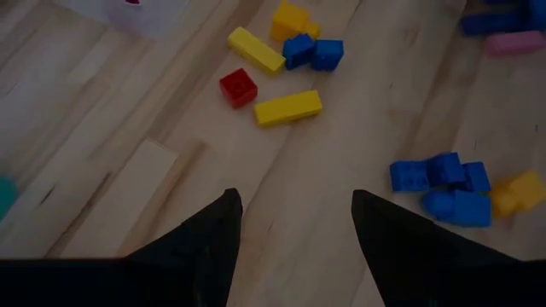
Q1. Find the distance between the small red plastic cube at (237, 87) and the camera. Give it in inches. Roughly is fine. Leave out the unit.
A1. 12

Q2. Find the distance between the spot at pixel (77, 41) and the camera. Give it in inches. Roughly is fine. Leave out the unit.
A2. 13

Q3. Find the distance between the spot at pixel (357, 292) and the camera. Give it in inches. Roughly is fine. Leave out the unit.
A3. 11

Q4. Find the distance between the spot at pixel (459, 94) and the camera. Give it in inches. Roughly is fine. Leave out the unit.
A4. 14

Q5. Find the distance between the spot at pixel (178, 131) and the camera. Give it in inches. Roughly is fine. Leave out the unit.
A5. 12

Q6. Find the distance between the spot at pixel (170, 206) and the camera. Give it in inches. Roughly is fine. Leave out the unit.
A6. 11

